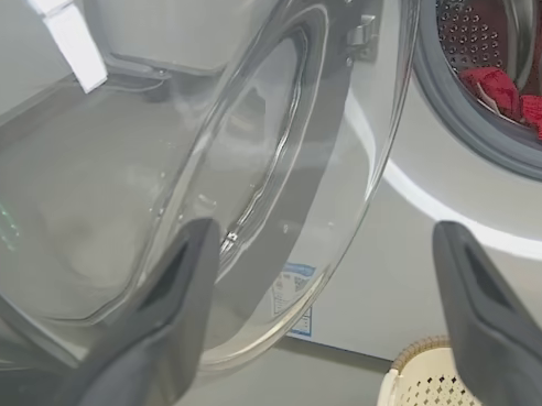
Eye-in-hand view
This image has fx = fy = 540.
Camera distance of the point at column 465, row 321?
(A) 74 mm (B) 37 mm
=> A
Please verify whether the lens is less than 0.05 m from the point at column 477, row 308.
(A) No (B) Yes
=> A
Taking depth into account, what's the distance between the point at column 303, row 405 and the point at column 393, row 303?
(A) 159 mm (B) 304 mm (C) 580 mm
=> A
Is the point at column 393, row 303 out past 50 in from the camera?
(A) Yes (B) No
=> B
